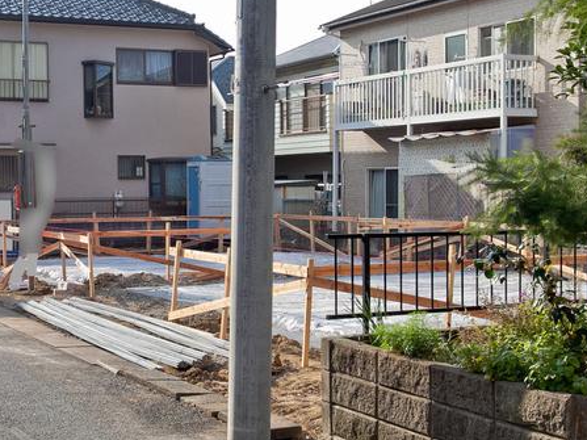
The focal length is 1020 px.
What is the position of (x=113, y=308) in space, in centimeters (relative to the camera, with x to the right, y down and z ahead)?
(-240, 117, 1348)

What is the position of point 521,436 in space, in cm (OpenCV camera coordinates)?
(119, 113, 542)

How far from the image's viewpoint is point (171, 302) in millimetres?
13314

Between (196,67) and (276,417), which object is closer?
(276,417)

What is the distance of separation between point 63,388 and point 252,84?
144 inches

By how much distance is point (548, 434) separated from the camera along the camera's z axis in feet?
17.2

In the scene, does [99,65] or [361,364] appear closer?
[361,364]

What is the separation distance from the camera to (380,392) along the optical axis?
21.2 ft

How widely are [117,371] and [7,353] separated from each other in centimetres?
166

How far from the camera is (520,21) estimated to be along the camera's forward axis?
256 inches

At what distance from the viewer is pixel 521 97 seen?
19784 mm

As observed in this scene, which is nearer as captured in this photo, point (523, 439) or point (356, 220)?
point (523, 439)

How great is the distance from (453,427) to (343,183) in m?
19.9

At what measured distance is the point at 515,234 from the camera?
263 inches

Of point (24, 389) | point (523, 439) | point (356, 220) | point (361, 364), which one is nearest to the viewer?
point (523, 439)

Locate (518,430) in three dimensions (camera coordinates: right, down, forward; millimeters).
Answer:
(1171, 1100, 5430)

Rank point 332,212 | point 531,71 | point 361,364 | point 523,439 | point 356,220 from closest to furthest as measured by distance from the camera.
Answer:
point 523,439 < point 361,364 < point 356,220 < point 531,71 < point 332,212

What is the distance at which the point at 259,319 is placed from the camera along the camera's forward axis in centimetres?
678

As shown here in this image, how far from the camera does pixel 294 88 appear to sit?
29066 mm

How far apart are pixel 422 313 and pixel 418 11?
52.8 ft

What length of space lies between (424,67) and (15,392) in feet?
48.3

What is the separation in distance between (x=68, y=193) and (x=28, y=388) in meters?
21.9

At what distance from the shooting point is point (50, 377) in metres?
9.37
